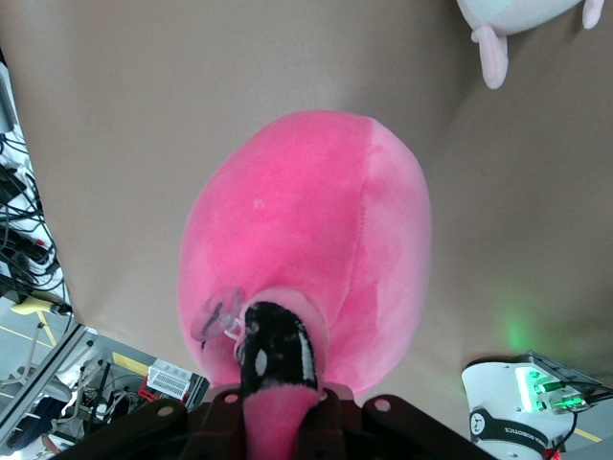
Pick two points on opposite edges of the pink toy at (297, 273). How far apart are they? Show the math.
Actual size ≈ 12.7 cm
Endpoints: (197, 358), (420, 172)
Size in the image = √((420 - 197)² + (358 - 172)²) = 290 px
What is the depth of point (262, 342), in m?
0.11
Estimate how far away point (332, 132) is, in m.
0.15
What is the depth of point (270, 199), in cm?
14.5
